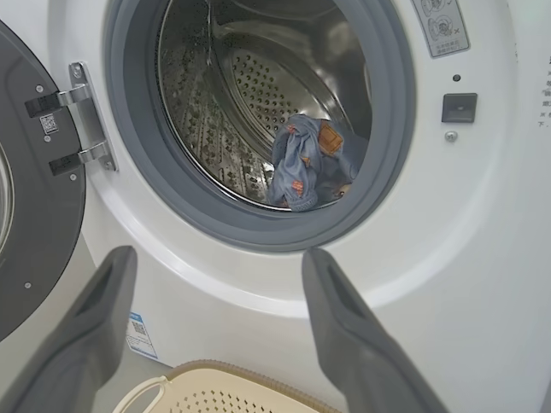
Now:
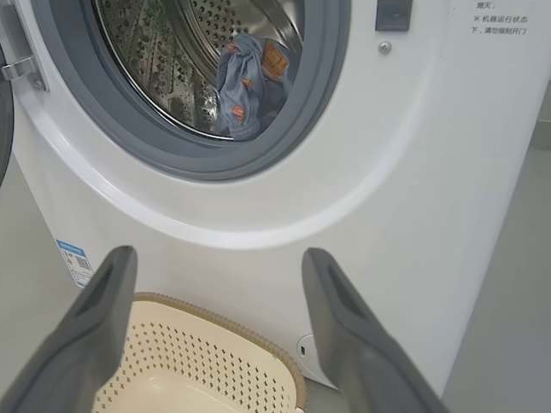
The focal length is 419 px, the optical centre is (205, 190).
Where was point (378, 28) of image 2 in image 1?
[444, 120]
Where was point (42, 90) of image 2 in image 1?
[111, 169]
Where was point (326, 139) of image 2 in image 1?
[394, 216]
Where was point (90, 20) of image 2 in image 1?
[156, 105]
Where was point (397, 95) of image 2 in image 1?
[465, 178]
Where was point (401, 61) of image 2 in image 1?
[467, 149]
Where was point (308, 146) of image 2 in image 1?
[376, 222]
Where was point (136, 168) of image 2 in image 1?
[199, 240]
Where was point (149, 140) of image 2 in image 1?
[213, 214]
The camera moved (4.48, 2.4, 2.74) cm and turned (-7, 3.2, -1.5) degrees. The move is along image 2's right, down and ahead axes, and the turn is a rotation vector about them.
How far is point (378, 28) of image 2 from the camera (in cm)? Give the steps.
Match in image 1: (444, 120)
Lens distortion: small
Corrected for the turn = (444, 120) rotated by (7, -3.2, 1.5) degrees = (422, 75)
Parallax in y = 75 - 28 = 47 px
Pixels from centre = 75 - 190 = -115 px
Depth = (focal length * move down - pixels from centre * move ahead) / parallax = (419 * 2.4 - (-115) * 2.74) / 47 = (1005.6 - (-315.1)) / 47 = 1320.7 / 47 = 28.1 cm
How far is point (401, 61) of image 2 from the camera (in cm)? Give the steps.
Match in image 1: (467, 149)
Lens distortion: small
Corrected for the turn = (467, 149) rotated by (7, -3.2, 1.5) degrees = (442, 105)
Parallax in y = 105 - 61 = 44 px
Pixels from centre = 105 - 190 = -85 px
Depth = (focal length * move down - pixels from centre * move ahead) / parallax = (419 * 2.4 - (-85) * 2.74) / 44 = (1005.6 - (-232.9)) / 44 = 1238.5 / 44 = 28.1 cm
